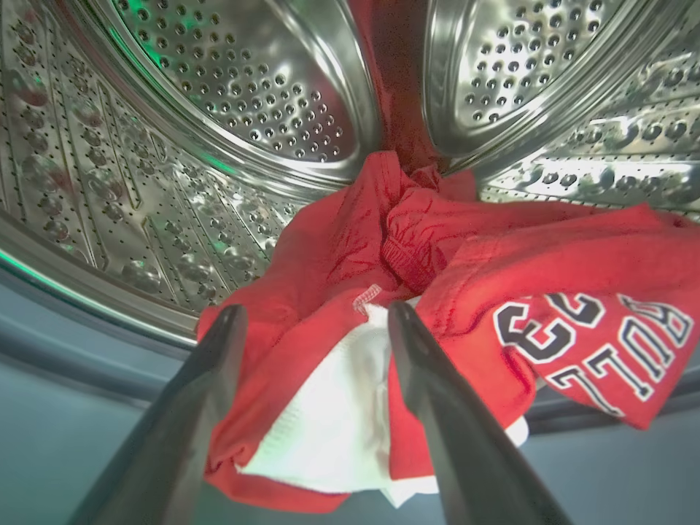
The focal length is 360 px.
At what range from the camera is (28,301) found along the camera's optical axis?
0.385ft

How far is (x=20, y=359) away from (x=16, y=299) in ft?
0.072

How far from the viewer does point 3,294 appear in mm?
110

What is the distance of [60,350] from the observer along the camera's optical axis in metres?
0.121

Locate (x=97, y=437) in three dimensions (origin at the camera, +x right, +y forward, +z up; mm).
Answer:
(-89, 117, -62)

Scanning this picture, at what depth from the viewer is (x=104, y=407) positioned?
0.408ft

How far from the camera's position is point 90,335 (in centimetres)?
13.2

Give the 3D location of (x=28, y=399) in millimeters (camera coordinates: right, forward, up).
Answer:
(-106, 105, -46)

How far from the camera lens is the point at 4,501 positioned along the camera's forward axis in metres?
0.089

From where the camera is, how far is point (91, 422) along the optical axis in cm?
11.8

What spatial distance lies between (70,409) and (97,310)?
4.0 cm

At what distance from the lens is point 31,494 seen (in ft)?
0.311

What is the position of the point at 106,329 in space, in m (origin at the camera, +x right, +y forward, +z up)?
(-0.102, 0.139, -0.029)

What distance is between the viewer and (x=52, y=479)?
10.1 cm
